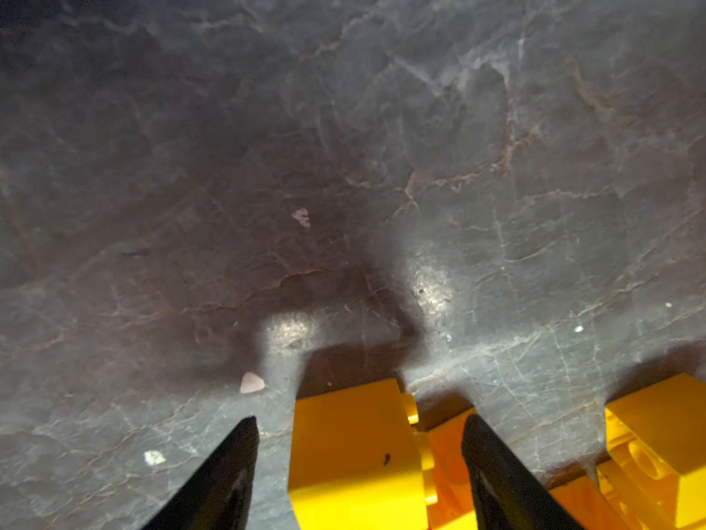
<question>Ranking pixel x=10, y=417 and pixel x=224, y=497 by distance from the camera, which comes out farther?</question>
<answer>Pixel x=10, y=417.</answer>
<question>Using depth, how far is pixel x=403, y=405 from pixel x=224, y=497?</question>
<answer>Approximately 2.3 inches.</answer>
<question>Estimate the distance that separates pixel x=533, y=20 and pixel x=108, y=295.</question>
<answer>Approximately 5.5 inches.</answer>
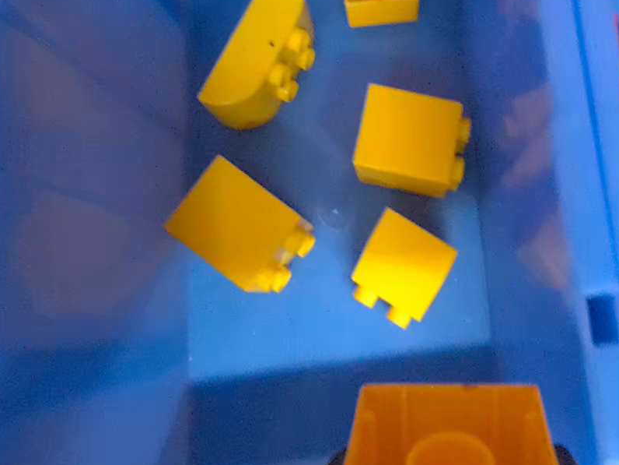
<question>Ranking pixel x=121, y=39 and pixel x=224, y=358 by distance from the camera, which comes out farther?</question>
<answer>Pixel x=224, y=358.</answer>
<question>Using depth, how far is pixel x=153, y=251 from pixel x=224, y=358?</question>
<answer>Approximately 2.1 inches.</answer>
<question>Estimate the distance that separates pixel x=121, y=39 and pixel x=59, y=44.</question>
<answer>Approximately 1.4 inches.</answer>
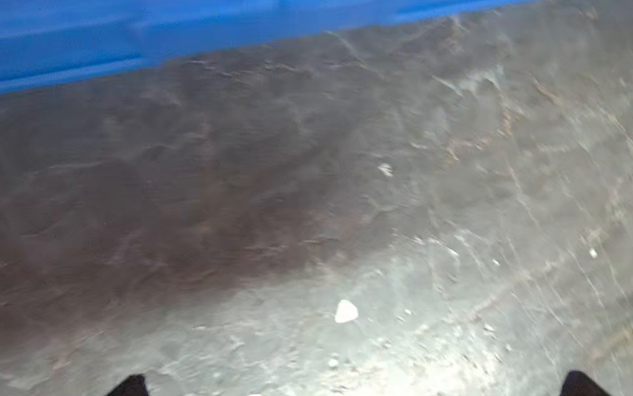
<question>Ranking pixel x=200, y=152 and pixel x=614, y=234 by distance from the camera, which comes out farther?</question>
<answer>Pixel x=614, y=234.</answer>
<question>Using depth, how far is pixel x=256, y=286 from pixel x=614, y=234?</question>
<answer>Approximately 6.9 inches.</answer>
<question>Estimate the distance that separates pixel x=200, y=152 and pixel x=441, y=7.</question>
<answer>Approximately 4.3 inches.</answer>
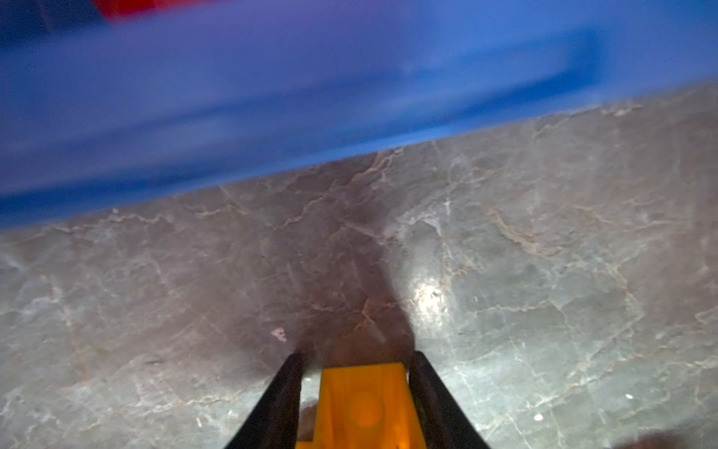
<question>Using depth, how far is pixel x=275, y=207 from pixel x=467, y=303?</question>
<answer>Approximately 3.0 inches.</answer>
<question>Estimate the distance that separates pixel x=88, y=301 and pixel x=546, y=301.</question>
<answer>Approximately 6.5 inches.</answer>
